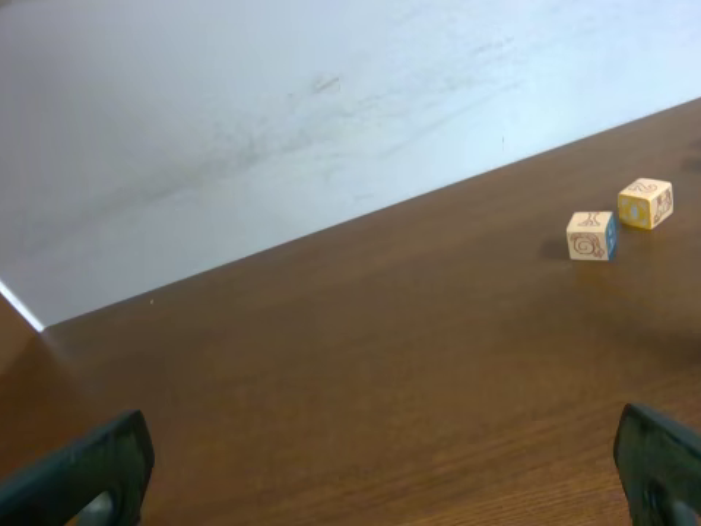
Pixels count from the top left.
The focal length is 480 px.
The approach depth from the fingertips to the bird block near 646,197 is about 301 millimeters.
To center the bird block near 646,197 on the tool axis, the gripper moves 212 millimeters right and 49 millimeters down.
